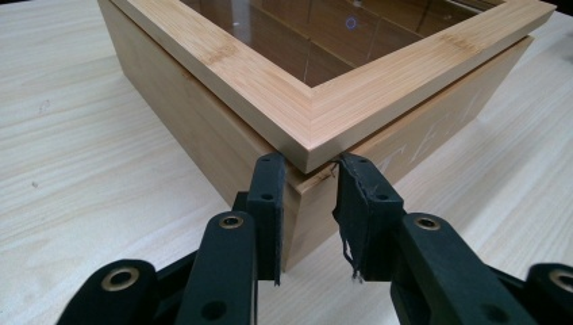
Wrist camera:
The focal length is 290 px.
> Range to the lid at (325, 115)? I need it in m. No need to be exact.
Around 0.10 m
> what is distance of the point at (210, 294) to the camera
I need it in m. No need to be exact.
Around 0.05 m
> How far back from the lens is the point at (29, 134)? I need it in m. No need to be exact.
Around 0.21 m
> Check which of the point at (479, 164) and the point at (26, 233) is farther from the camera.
The point at (479, 164)
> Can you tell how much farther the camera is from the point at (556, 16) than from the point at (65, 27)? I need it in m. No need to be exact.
Around 0.15 m
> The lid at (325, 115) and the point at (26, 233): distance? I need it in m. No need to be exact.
Around 0.18 m
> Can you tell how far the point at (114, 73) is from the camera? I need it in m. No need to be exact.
Around 0.27 m
